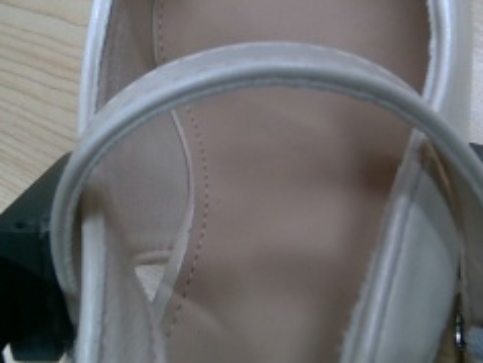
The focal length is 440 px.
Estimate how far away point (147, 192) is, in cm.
9.5
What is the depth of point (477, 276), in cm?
7.3
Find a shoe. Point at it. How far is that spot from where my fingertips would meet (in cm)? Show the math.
Where the fingertips would meet: pixel (282, 170), depth ≈ 11.2 cm
Shoe: pixel (276, 192), depth ≈ 10.1 cm
Ahead = object depth − fingertip depth = 10.1 − 11.2 = -1.1 cm
Right of the fingertips ≈ -0.2 cm
Down from the fingertips ≈ 0.4 cm
Distance = √(ahead² + right² + down²) = √((-1.1)² + (-0.2)² + 0.4²) = 1.2 cm
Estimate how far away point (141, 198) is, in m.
0.09
